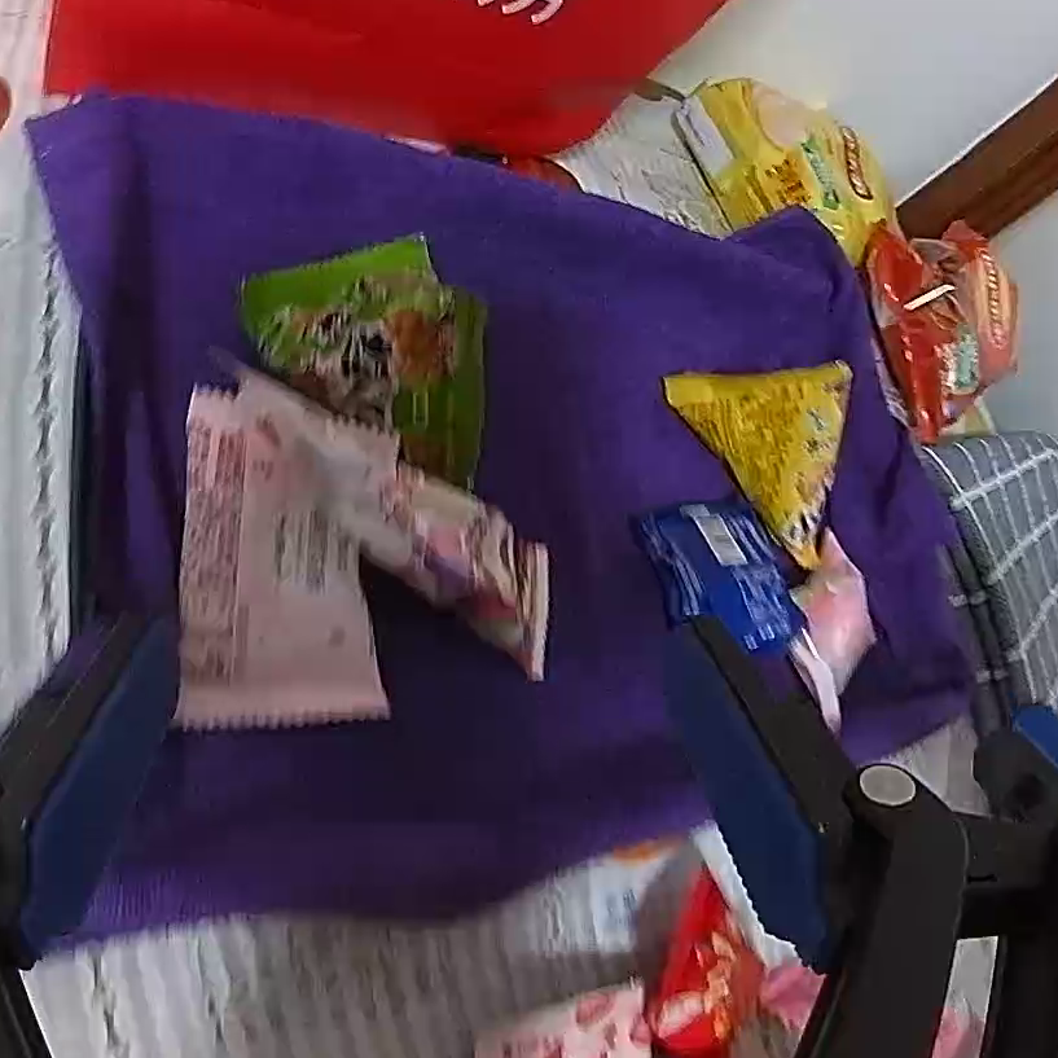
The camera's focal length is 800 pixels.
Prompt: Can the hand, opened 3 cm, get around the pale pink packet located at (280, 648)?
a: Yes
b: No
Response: b: No

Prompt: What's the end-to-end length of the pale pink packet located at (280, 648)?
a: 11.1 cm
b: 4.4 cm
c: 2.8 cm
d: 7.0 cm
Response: d: 7.0 cm

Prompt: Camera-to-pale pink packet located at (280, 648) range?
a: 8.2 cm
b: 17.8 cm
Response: b: 17.8 cm

